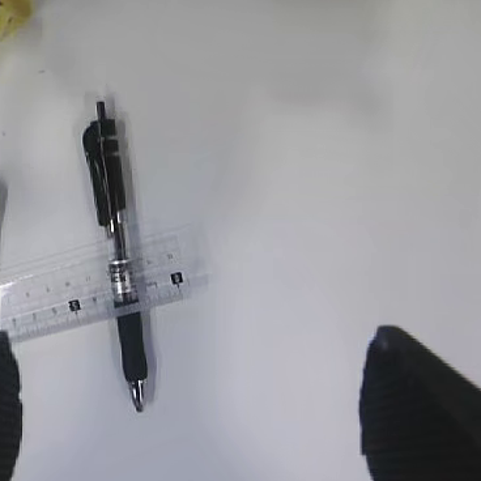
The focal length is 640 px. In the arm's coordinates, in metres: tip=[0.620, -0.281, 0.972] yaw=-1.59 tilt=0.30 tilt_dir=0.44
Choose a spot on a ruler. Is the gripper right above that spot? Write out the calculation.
Ruler: at (42, 297)
Going straight down, the gripper lands at: (230, 208)
Error right in the image ≈ -0.087 m
Error up in the image ≈ -0.042 m
Image right, in the arm's axes = (cos(yaw), sin(yaw)) = (cos(-1.59), sin(-1.59)) = (-0.019, -1.000)
Image up, in the arm's axes = (-sin(yaw), cos(yaw)) = (1.000, -0.019)
Move = error right · image right + error up · image up = -0.087 · (-0.019, -1.000) + (-0.042) · (1.000, -0.019) = (-0.040, 0.088) m
New position = tip + move = (0.620, -0.281) + (-0.040, 0.088) = (0.580, -0.193) m
Length of the move = √((-0.040)² + 0.088²) = 0.097 m
Lined up (within 0.02 m)? 0.097 ≥ 0.02, so no
